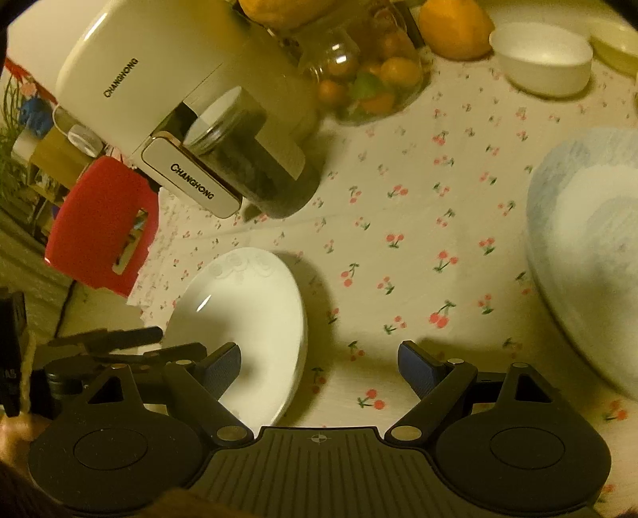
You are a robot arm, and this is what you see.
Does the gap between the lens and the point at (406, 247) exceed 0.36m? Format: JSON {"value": false}
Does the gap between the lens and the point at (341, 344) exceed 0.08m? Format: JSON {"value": true}
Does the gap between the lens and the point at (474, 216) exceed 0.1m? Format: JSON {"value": true}
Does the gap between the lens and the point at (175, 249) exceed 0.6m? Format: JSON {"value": false}
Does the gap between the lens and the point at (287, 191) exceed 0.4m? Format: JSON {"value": false}
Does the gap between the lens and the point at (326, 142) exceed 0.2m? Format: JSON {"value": true}
